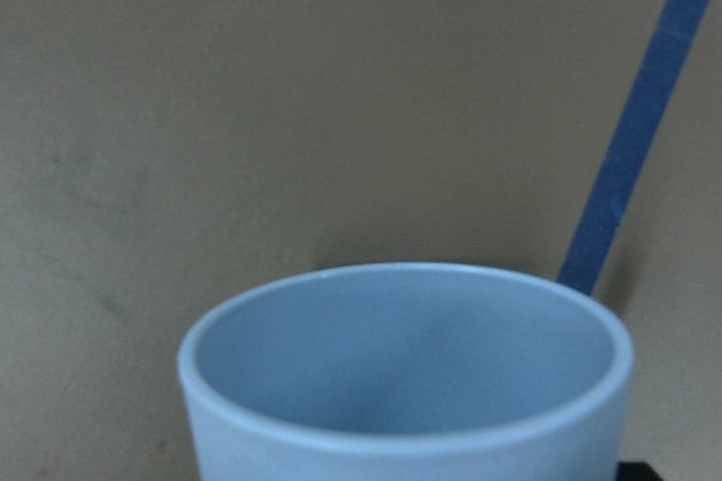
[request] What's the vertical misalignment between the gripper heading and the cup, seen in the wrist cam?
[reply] 19 millimeters up.
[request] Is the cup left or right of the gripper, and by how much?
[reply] 8 millimeters left.
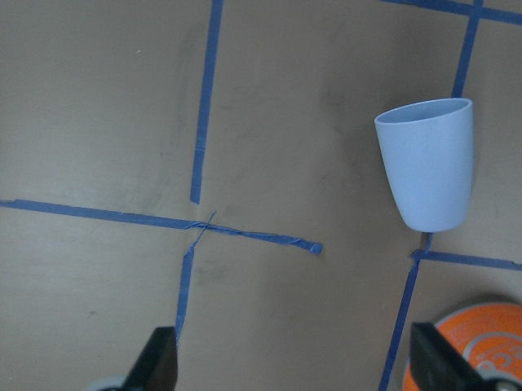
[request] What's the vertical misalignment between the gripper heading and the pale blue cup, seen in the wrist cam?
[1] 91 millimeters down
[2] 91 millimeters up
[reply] 2
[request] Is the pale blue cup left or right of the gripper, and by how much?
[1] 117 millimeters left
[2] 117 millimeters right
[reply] 2
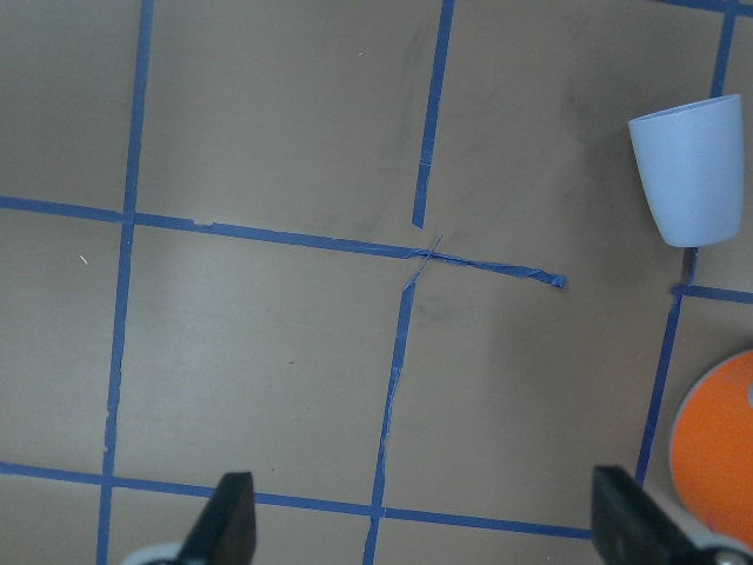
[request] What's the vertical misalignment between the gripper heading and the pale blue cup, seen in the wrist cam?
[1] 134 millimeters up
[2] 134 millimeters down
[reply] 1
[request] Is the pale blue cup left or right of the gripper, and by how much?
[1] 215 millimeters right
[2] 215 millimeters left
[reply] 1
